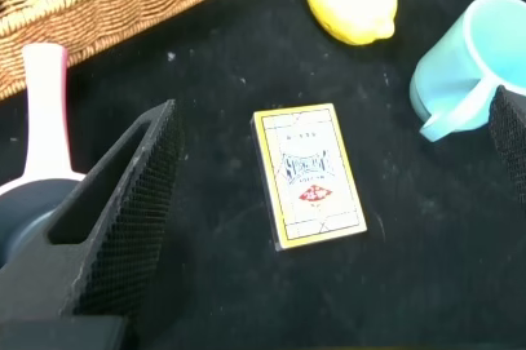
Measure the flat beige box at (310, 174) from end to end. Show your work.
Actual size ≈ 9.6 cm
Edges: (298, 108), (322, 241)
Apparent size = √((322 − 298)² + (241 − 108)²) = 135 px
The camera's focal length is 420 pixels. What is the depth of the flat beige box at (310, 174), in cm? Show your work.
Distance = focal length × actual size / apparent size = 420 × 9.6 / 135 = 29.9 cm
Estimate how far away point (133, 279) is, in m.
0.08
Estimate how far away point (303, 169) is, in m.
0.29
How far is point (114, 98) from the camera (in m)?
0.30
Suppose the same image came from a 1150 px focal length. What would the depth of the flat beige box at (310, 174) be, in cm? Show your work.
Distance = focal length × actual size / apparent size = 1150 × 9.6 / 135 = 81.8 cm
